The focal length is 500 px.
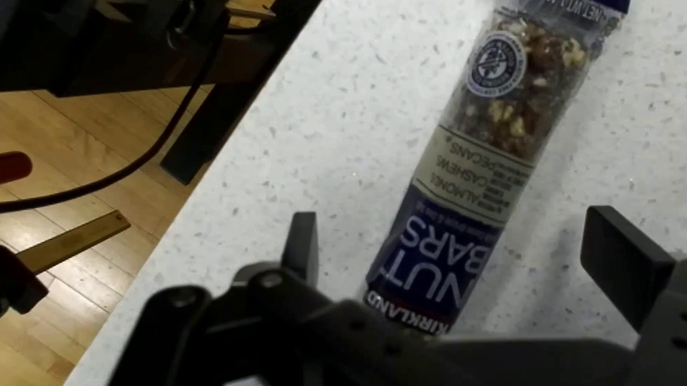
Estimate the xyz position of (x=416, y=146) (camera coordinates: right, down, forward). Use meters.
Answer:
(0.026, -0.017, 0.179)

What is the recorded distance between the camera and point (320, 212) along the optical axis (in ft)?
0.62

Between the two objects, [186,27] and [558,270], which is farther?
[186,27]

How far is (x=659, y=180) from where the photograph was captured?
0.564 feet

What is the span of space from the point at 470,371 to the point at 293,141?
4.52 inches

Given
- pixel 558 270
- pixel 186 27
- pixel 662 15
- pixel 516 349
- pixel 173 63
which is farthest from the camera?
pixel 173 63

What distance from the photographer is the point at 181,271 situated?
19.9cm

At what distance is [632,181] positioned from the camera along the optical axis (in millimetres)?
173

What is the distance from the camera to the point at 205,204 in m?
0.19

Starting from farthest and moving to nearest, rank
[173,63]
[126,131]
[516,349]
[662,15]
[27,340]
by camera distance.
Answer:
1. [27,340]
2. [126,131]
3. [173,63]
4. [662,15]
5. [516,349]

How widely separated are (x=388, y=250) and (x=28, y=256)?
0.886 feet

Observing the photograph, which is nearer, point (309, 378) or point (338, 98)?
point (309, 378)

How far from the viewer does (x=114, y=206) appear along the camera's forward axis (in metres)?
1.14

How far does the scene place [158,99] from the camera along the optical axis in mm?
1073

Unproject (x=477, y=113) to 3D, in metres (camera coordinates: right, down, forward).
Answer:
(0.043, -0.026, 0.157)

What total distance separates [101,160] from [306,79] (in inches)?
41.96

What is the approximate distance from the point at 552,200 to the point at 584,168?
0.051ft

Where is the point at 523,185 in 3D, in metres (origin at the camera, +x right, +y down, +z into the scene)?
(0.060, -0.002, 0.165)

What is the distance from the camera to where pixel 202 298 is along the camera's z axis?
0.11 metres

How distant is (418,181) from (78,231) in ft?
1.01

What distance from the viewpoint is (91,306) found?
121.3 centimetres

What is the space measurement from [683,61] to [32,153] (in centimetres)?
124.6

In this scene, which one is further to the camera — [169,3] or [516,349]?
[169,3]
